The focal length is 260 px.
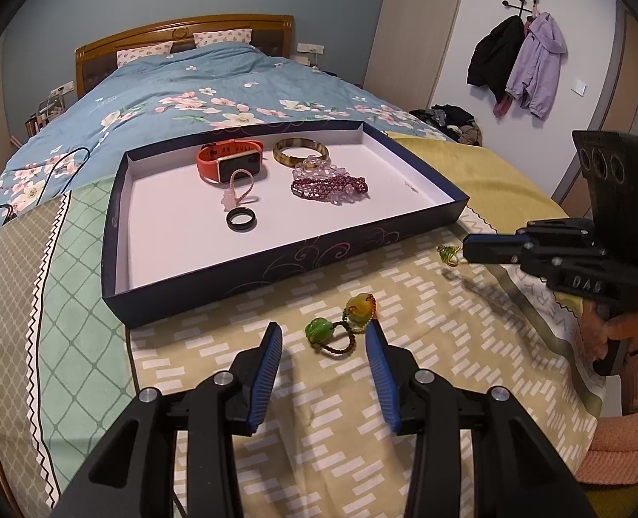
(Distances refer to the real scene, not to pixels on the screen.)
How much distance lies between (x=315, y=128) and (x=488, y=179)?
0.285 m

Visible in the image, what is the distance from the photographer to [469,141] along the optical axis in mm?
1369

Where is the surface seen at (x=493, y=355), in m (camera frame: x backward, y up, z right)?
(-0.145, -0.068, 0.122)

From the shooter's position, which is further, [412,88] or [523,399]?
[412,88]

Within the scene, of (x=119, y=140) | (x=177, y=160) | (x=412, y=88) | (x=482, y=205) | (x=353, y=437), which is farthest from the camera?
(x=412, y=88)

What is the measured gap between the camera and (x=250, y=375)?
0.081 meters

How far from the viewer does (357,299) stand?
0.152 meters

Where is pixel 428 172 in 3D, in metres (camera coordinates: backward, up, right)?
(-0.261, 0.096, 0.120)

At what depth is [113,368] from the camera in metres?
0.102

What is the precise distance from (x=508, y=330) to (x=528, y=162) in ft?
5.377

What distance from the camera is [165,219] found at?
18.3 centimetres

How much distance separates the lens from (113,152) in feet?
1.118

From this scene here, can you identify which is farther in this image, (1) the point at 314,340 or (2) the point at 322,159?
(2) the point at 322,159

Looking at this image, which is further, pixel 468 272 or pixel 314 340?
pixel 468 272

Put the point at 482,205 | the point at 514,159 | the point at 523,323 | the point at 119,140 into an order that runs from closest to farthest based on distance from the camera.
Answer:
the point at 523,323 → the point at 482,205 → the point at 119,140 → the point at 514,159

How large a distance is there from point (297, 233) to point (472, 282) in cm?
14.8

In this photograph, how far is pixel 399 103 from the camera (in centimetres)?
195.8

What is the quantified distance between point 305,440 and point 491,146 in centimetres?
189.7

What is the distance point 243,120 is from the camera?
0.504 m

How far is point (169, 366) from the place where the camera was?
113mm

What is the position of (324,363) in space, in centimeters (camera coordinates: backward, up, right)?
(-13.2, -5.5, 0.3)

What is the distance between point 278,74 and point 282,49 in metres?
0.961

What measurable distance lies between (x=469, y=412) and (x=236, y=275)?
12.5cm
